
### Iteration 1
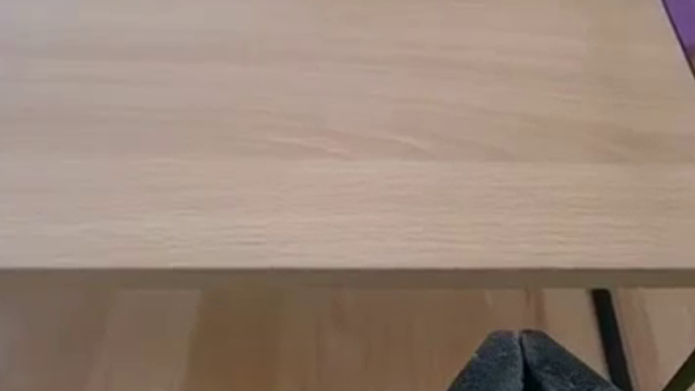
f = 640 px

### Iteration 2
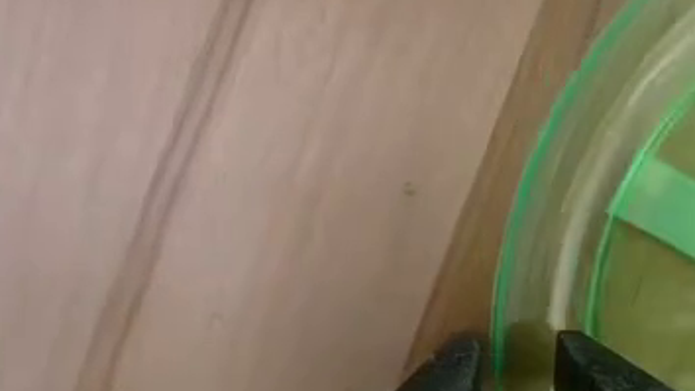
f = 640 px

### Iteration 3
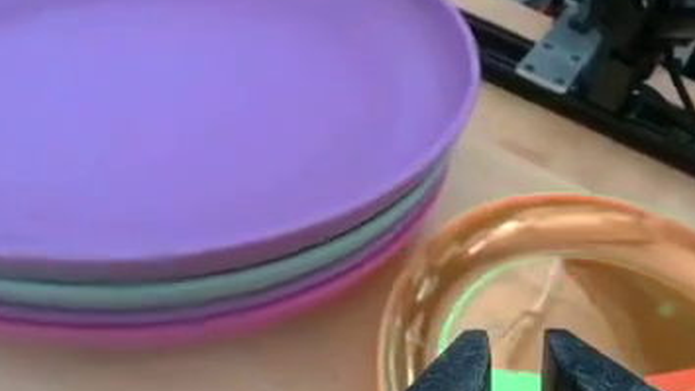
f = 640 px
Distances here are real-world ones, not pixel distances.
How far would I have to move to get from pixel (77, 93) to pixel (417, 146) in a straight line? Just about 11.7 cm.
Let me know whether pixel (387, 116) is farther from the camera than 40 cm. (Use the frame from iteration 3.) nope
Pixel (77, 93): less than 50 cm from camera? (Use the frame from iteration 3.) yep
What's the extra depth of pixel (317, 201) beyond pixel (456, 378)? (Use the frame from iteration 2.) Looks like 2.2 cm.
